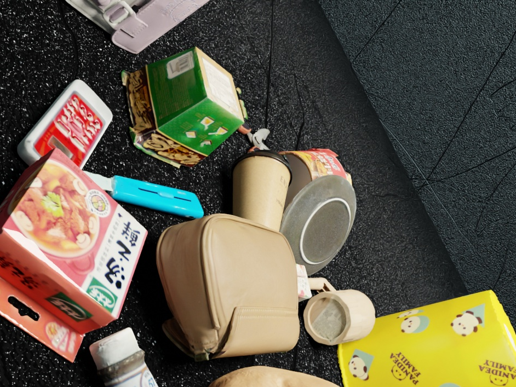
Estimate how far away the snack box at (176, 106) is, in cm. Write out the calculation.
Opposite edges: (131, 128), (238, 90)
Actual size across the view ≈ 14.1 cm
Size in the image = sqrt((238 - 131)^2 + (128 - 90)^2) = 114 px
Focal length ≈ 500 px
Depth = focal length * actual size / size in the image = 500 * 14.1 / 114 = 61.8 cm
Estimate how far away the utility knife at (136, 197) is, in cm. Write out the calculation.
Opposite edges: (93, 180), (202, 206)
Actual size across the view ≈ 12.2 cm
Size in the image = sqrt((202 - 93)^2 + (206 - 180)^2) = 112 px
Depth = focal length * actual size / size in the image = 500 * 12.2 / 112 = 54.5 cm
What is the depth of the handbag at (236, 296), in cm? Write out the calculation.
Opposite edges: (228, 214), (228, 357)
Actual size across the view ≈ 15.5 cm
Size in the image = 357 - 214 = 143 px
Depth = focal length * actual size / size in the image = 500 * 15.5 / 143 = 54.2 cm
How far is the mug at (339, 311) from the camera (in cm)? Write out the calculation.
Opposite edges: (303, 311), (375, 311)
Actual size across the view ≈ 11.5 cm
Size in the image = 375 - 303 = 72 px
Depth = focal length * actual size / size in the image = 500 * 11.5 / 72 = 79.9 cm
